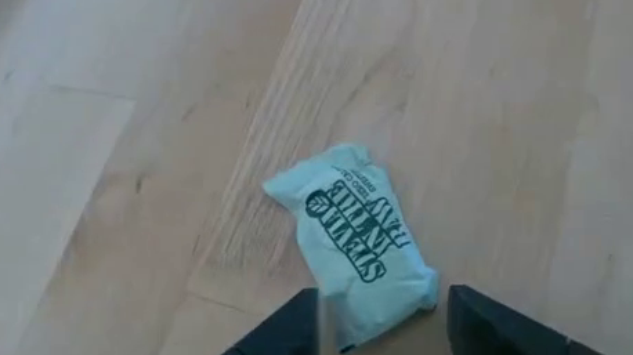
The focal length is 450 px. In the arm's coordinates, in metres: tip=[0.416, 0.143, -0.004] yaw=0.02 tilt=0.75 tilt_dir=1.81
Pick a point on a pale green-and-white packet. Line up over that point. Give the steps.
Pale green-and-white packet: at (357, 246)
Spot straight below the gripper: (381, 301)
Offset right in the picture: about -0.006 m
Offset up in the picture: about 0.014 m
Picture right, in the arm's axes = (cos(yaw), sin(yaw)) = (cos(0.02), sin(0.02)) = (1.000, 0.020)
Picture up, in the arm's axes = (-sin(yaw), cos(yaw)) = (-0.020, 1.000)
Move = offset right * picture right + offset up * picture up = -0.006 * (1.000, 0.020) + 0.014 * (-0.020, 1.000) = (-0.006, 0.014) m
Target = tip + move = (0.416, 0.143) + (-0.006, 0.014) = (0.410, 0.157) m
Length of the move = sqrt((-0.006)^2 + 0.014^2) = 0.015 m
Lined up before the move (within 0.02 m)? 0.015 < 0.02, so yes
